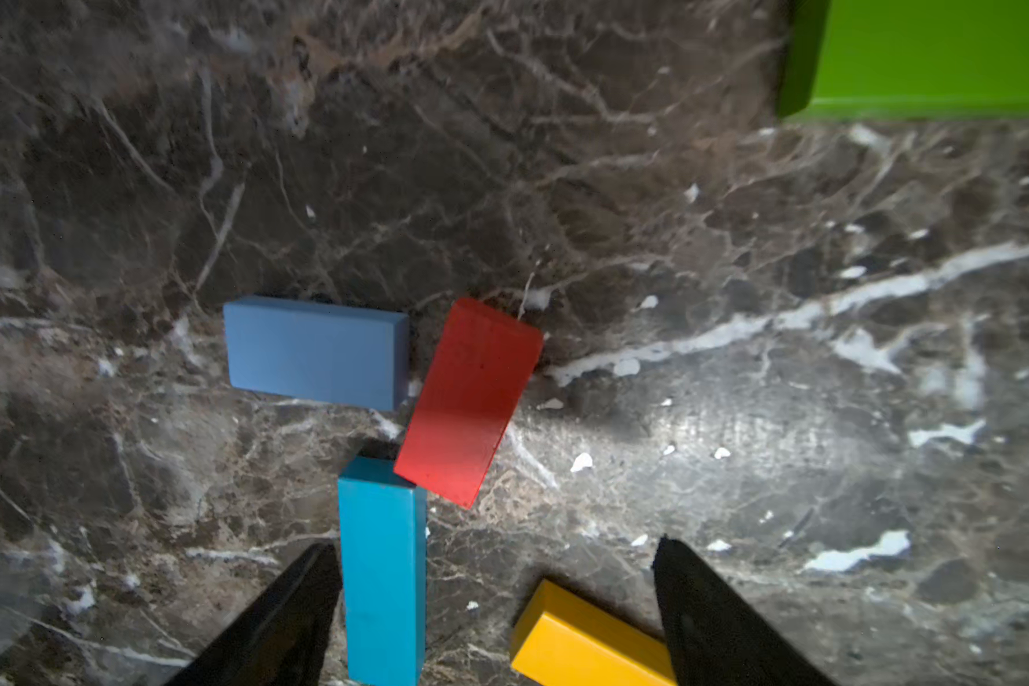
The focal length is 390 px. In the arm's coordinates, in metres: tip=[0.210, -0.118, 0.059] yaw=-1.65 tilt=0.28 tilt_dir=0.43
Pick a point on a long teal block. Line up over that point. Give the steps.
Long teal block: at (383, 571)
Going straight down, the gripper lands at: (509, 454)
Error right in the image ≈ -0.046 m
Error up in the image ≈ -0.043 m
Image right, in the arm's axes = (cos(yaw), sin(yaw)) = (cos(-1.65), sin(-1.65)) = (-0.079, -0.997)
Image up, in the arm's axes = (-sin(yaw), cos(yaw)) = (0.997, -0.079)
Move = error right * image right + error up * image up = -0.046 * (-0.079, -0.997) + (-0.043) * (0.997, -0.079) = (-0.039, 0.049) m
New position = tip + move = (0.210, -0.118) + (-0.039, 0.049) = (0.171, -0.069) m
Length of the move = sqrt((-0.039)^2 + 0.049^2) = 0.063 m
Lined up before moving (within 0.02 m)? 0.063 >= 0.02, so no
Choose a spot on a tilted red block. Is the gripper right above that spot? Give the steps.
Tilted red block: at (469, 400)
Going straight down, the gripper lands at: (509, 454)
Error right in the image ≈ -0.011 m
Error up in the image ≈ 0.025 m
Image right, in the arm's axes = (cos(yaw), sin(yaw)) = (cos(-1.65), sin(-1.65)) = (-0.079, -0.997)
Image up, in the arm's axes = (-sin(yaw), cos(yaw)) = (0.997, -0.079)
Move = error right * image right + error up * image up = -0.011 * (-0.079, -0.997) + 0.025 * (0.997, -0.079) = (0.026, 0.009) m
New position = tip + move = (0.210, -0.118) + (0.026, 0.009) = (0.236, -0.109) m
Length of the move = sqrt(0.026^2 + 0.009^2) = 0.028 m
Lined up (within 0.02 m)? 0.028 >= 0.02, so no
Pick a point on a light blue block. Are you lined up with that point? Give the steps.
Light blue block: at (314, 353)
Going straight down, the gripper lands at: (509, 454)
Error right in the image ≈ -0.063 m
Error up in the image ≈ 0.038 m
Image right, in the arm's axes = (cos(yaw), sin(yaw)) = (cos(-1.65), sin(-1.65)) = (-0.079, -0.997)
Image up, in the arm's axes = (-sin(yaw), cos(yaw)) = (0.997, -0.079)
Move = error right * image right + error up * image up = -0.063 * (-0.079, -0.997) + 0.038 * (0.997, -0.079) = (0.043, 0.060) m
New position = tip + move = (0.210, -0.118) + (0.043, 0.060) = (0.253, -0.058) m
Length of the move = sqrt(0.043^2 + 0.060^2) = 0.074 m
Lined up (within 0.02 m)? 0.074 >= 0.02, so no
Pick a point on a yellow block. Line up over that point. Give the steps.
Yellow block: at (590, 650)
Going straight down, the gripper lands at: (509, 454)
Error right in the image ≈ 0.031 m
Error up in the image ≈ -0.064 m
Image right, in the arm's axes = (cos(yaw), sin(yaw)) = (cos(-1.65), sin(-1.65)) = (-0.079, -0.997)
Image up, in the arm's axes = (-sin(yaw), cos(yaw)) = (0.997, -0.079)
Move = error right * image right + error up * image up = 0.031 * (-0.079, -0.997) + (-0.064) * (0.997, -0.079) = (-0.066, -0.026) m
New position = tip + move = (0.210, -0.118) + (-0.066, -0.026) = (0.144, -0.144) m
Length of the move = sqrt((-0.066)^2 + (-0.026)^2) = 0.071 m
Lined up before moving (within 0.02 m)? 0.071 >= 0.02, so no
